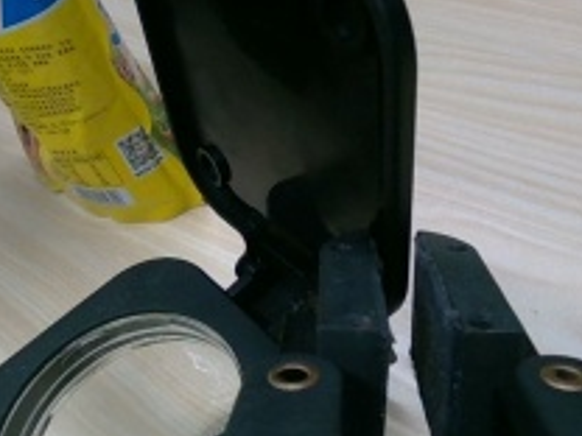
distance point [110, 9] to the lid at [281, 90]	40.0 centimetres
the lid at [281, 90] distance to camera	9.7 centimetres
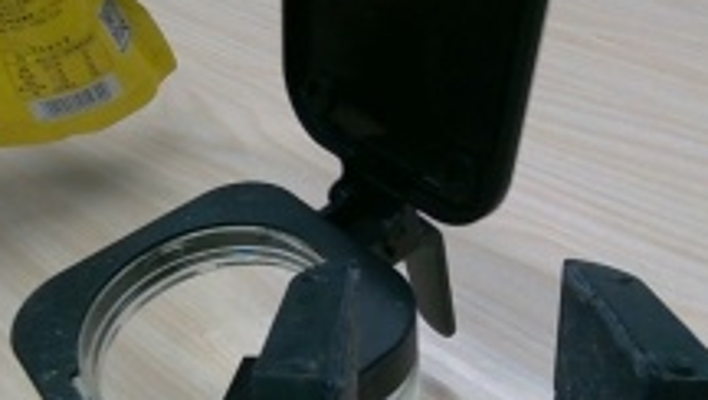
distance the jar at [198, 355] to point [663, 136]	22.7 centimetres
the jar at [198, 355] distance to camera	25.3 centimetres
